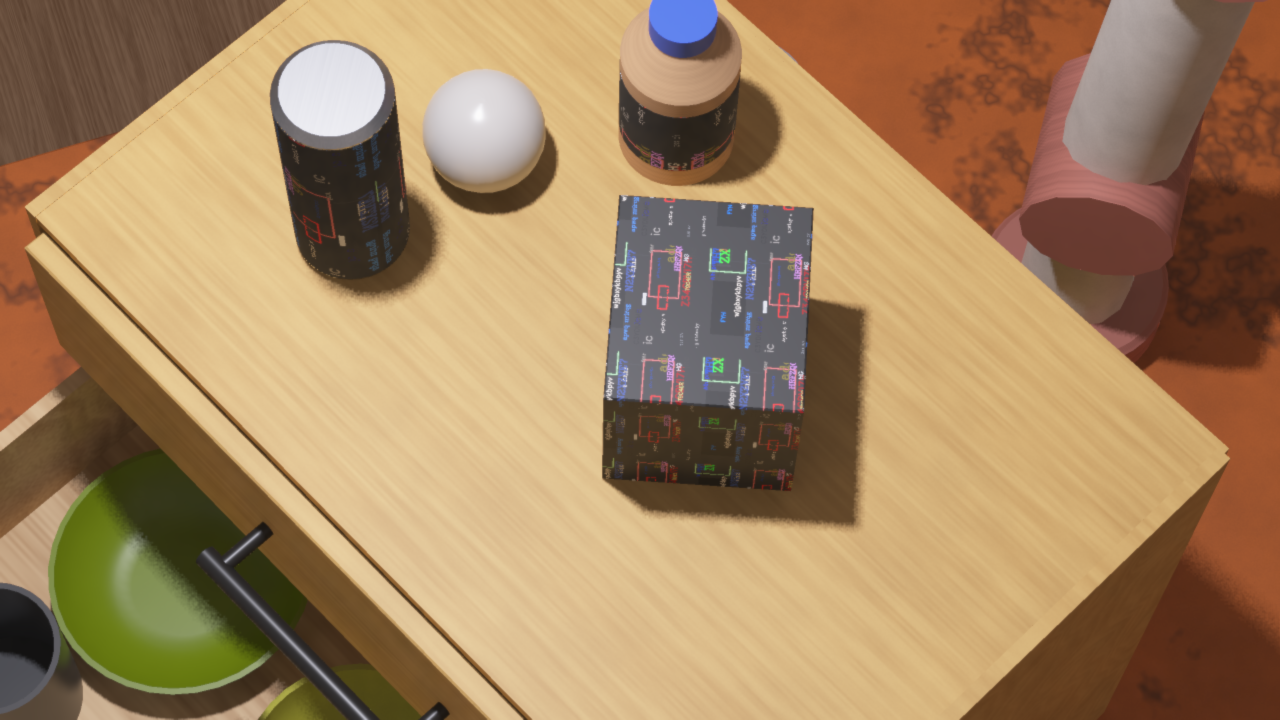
distance camera the box at (707, 342)
Use a full sentence. The photo places the box at (707, 342) at a depth of 131cm.
Would you say the bottle at (678, 91) or the bowl at (156, 584) is farther from the camera? Use a full sentence. Seen from the camera, of the bottle at (678, 91) and the bowl at (156, 584) the further one is the bowl.
Is the ball at (483, 131) further away from the camera than pixel (46, 507)? no
camera to pixel (110, 507) distance pls
Use a full sentence. The camera is separated from pixel (110, 507) by 161cm.
Measure how far the bottle at (678, 91) and the box at (707, 342) are from each other. Use a full sentence. The 3D distance between the bottle at (678, 91) and the box at (707, 342) comes to 13cm.
Work out how far pixel (454, 104) is from the camera's viewpoint. Use a full sentence. From where the picture was taken, pixel (454, 104) is about 140cm away.
